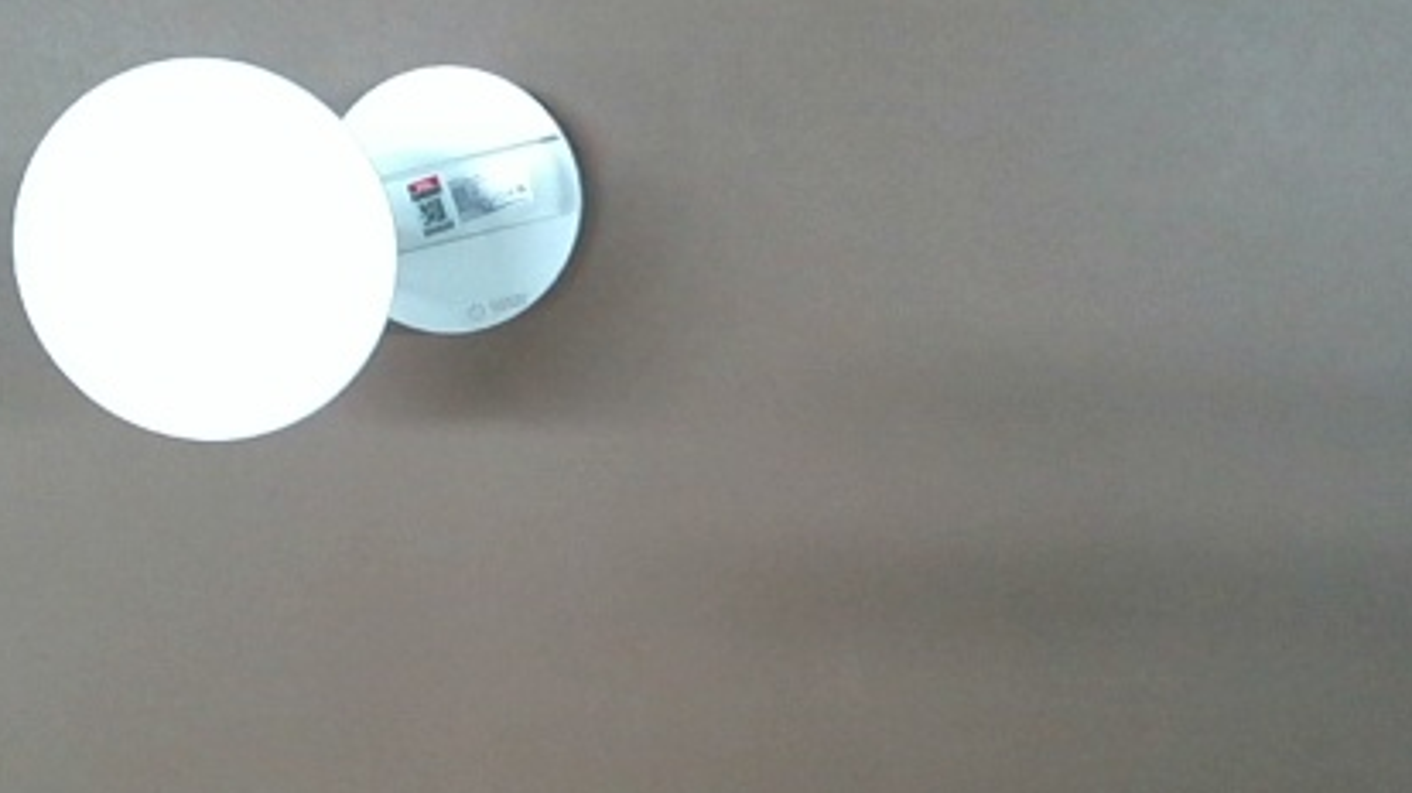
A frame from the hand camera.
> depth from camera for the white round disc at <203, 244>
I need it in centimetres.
~40.8 centimetres
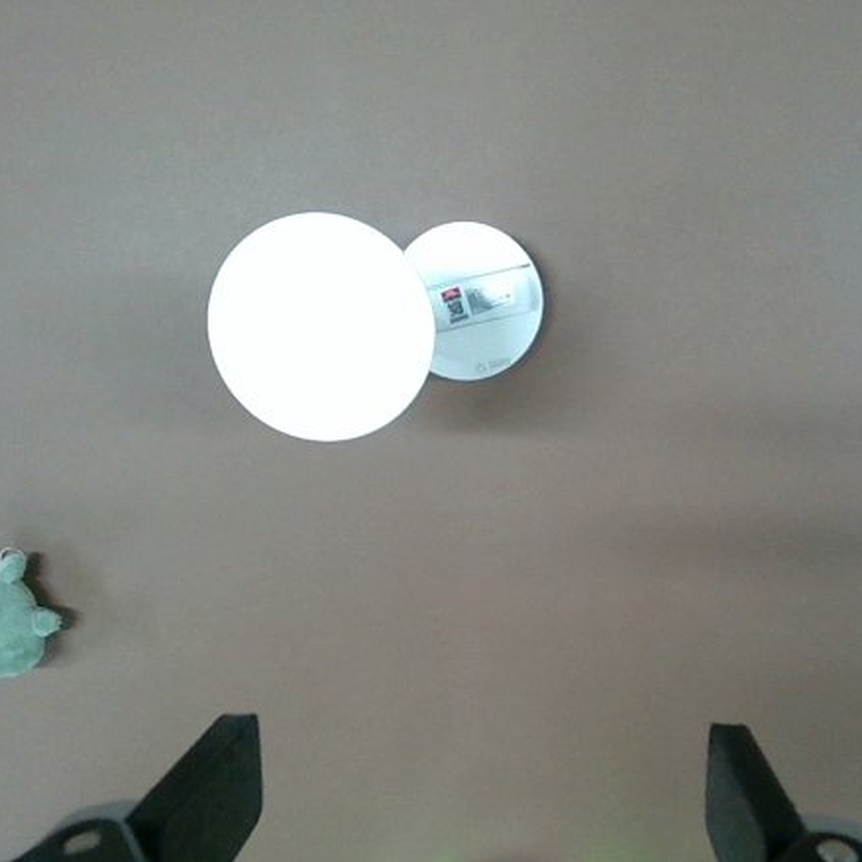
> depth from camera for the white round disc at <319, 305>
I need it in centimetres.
~39.3 centimetres
